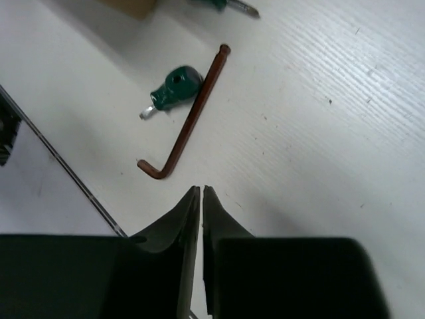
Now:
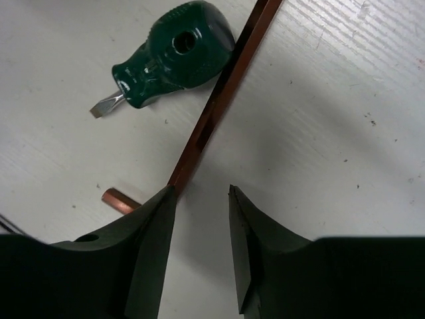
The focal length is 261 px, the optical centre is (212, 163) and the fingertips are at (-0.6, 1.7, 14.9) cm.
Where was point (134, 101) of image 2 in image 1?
[158, 106]
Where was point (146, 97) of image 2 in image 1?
[163, 104]
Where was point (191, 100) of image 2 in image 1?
[185, 110]
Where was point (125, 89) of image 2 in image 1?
[154, 100]
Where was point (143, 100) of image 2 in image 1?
[162, 106]
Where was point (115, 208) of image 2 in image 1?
[143, 169]
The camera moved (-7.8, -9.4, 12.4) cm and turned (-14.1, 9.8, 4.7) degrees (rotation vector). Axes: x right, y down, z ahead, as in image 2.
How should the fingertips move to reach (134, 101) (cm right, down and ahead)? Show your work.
Match in image 1: (158, 106)
Lens distortion: small
Corrected for the turn = (158, 106) rotated by (14.1, -9.8, -4.7) degrees = (93, 35)
Disparity in y = 35 − 101 = -66 px
Pixels from centre = 35 − 163 = -128 px
Depth = (focal length × move down − pixels from centre × move ahead) ÷ disparity = (261 × (-9.4) − (-128) × 12.4) ÷ (-66) = (-2453.4 − (-1587.2)) ÷ (-66) = -866.2 ÷ (-66) = 13.1 cm
Right of the camera = (x − centre x) × depth ÷ focal length = (134 − 212) × 13.1 ÷ 261 = -3.9 cm
Down from the camera = (y − centre y) × depth ÷ focal length = (101 − 163) × 13.1 ÷ 261 = -3.1 cm
From the fingertips = (right, down, depth) − fingertips = (-3.9, -3.1, 13.1) − (-0.6, 1.7, 14.9) = (-3.3, -4.8, -1.8) cm
Between the fingers? no
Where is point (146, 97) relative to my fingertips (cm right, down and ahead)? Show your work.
Match in image 1: (163, 104)
Lens distortion: small
Corrected for the turn = (163, 104) rotated by (14.1, -9.8, -4.7) degrees = (99, 33)
Disparity in y = 33 − 97 = -64 px
Pixels from centre = 33 − 163 = -130 px
Depth = (focal length × move down − pixels from centre × move ahead) ÷ disparity = (261 × (-9.4) − (-130) × 12.4) ÷ (-64) = (-2453.4 − (-1612)) ÷ (-64) = -841.4 ÷ (-64) = 13.1 cm
Right of the camera = (x − centre x) × depth ÷ focal length = (146 − 212) × 13.1 ÷ 261 = -3.3 cm
Down from the camera = (y − centre y) × depth ÷ focal length = (97 − 163) × 13.1 ÷ 261 = -3.3 cm
From the fingertips = (right, down, depth) − fingertips = (-3.3, -3.3, 13.1) − (-0.6, 1.7, 14.9) = (-2.7, -5.0, -1.8) cm
Between the fingers? no
